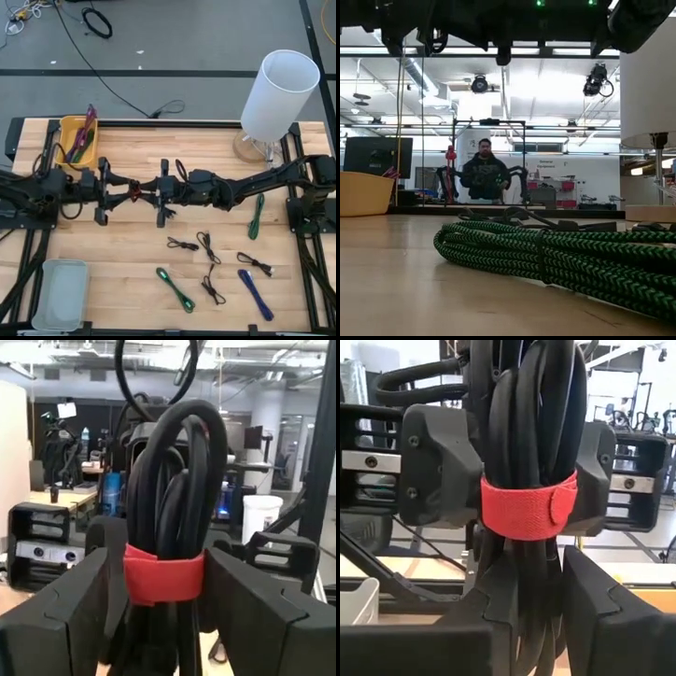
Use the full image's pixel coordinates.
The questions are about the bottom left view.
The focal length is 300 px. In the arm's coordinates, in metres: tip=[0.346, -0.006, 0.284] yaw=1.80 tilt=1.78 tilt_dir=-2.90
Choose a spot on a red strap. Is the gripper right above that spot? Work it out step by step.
Red strap: at (163, 576)
Where the gripper would land: (151, 640)
Offset right in the picture ≈ 0.001 m
Offset up in the picture ≈ -0.015 m, ignoring height (the point only appears above the landing spot because of the viewpoint)
Picture right, in the arm's axes = (cos(yaw), sin(yaw)) = (cos(1.80), sin(1.80)) = (-0.227, 0.974)
Picture up, in the arm's axes = (-sin(yaw), cos(yaw)) = (-0.974, -0.227)
Move = offset right * picture right + offset up * picture up = 0.001 * (-0.227, 0.974) + (-0.015) * (-0.974, -0.227) = (0.014, 0.004) m
Target = tip + move = (0.346, -0.006) + (0.014, 0.004) = (0.360, -0.002) m
Length of the move = sqrt(0.014^2 + 0.004^2) = 0.015 m
Lined up (within 0.02 m)? 0.015 < 0.02, so yes
